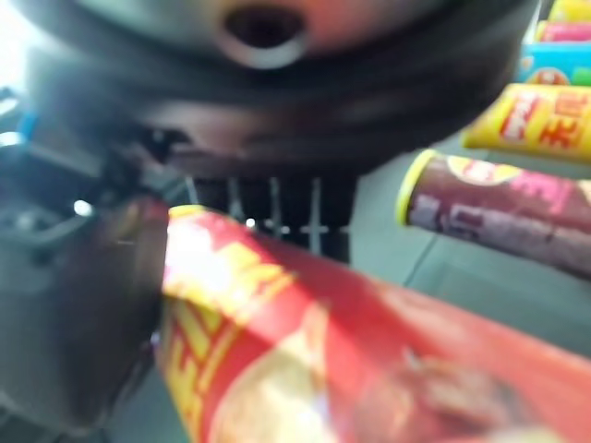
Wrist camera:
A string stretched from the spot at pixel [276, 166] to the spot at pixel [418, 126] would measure 3.1 cm.
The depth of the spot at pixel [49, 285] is 5.2 cm.
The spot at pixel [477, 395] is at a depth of 4.8 cm.
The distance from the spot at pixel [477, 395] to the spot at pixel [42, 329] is 8.2 cm.
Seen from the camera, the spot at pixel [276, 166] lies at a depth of 6.6 cm.
